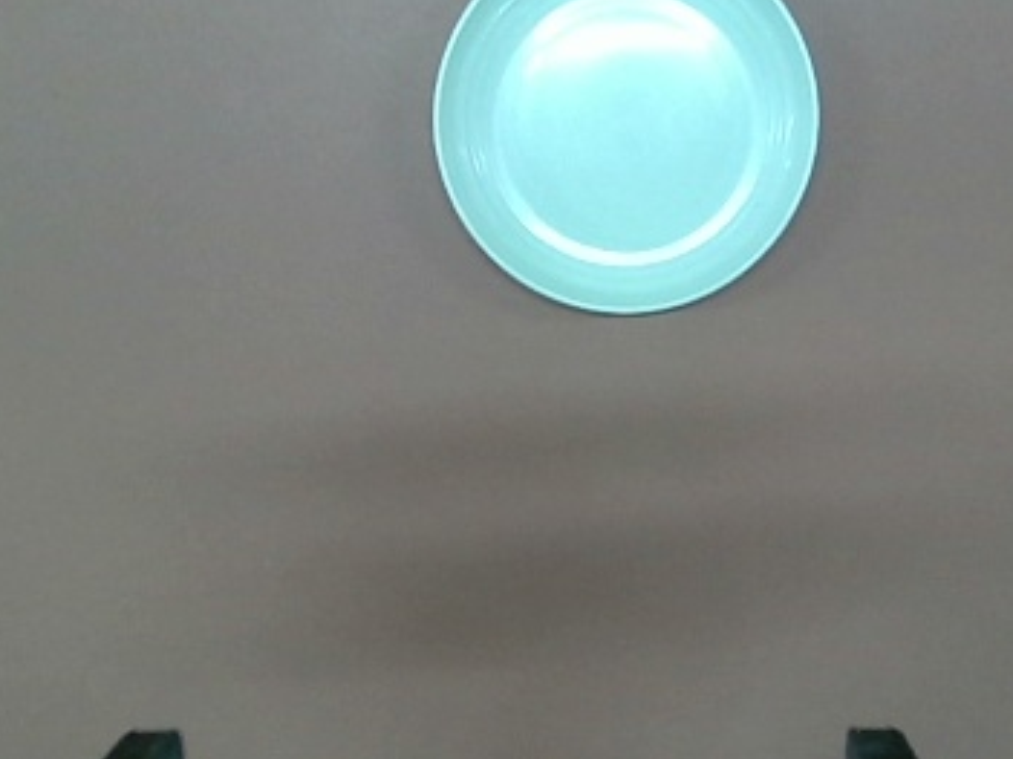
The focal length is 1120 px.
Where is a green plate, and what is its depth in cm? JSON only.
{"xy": [627, 119], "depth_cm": 59.3}
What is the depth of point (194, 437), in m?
0.624
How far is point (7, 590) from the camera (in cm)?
63.7
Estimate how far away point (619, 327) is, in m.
0.617
